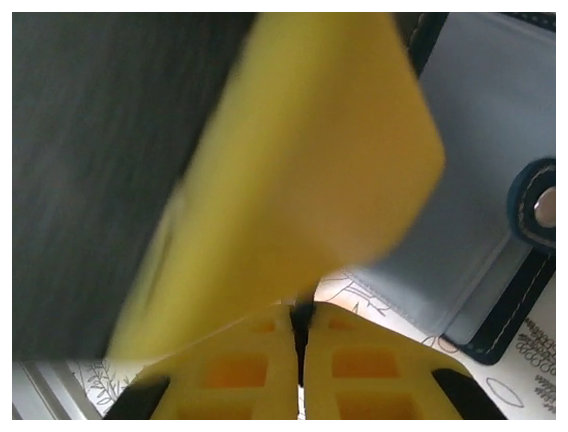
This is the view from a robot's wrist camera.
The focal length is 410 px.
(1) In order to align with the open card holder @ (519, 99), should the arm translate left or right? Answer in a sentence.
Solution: In this image, the open card holder @ (519, 99) sits on the gripper's right.
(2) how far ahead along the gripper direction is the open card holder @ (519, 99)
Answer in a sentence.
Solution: For the fingertips to be even with the open card holder @ (519, 99), the arm must advance 5.6 cm.
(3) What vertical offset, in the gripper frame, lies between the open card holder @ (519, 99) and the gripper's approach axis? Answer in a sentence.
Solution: Seen from the wrist camera, the open card holder @ (519, 99) sits off the gripper axis vertically, at 3.8 cm up.
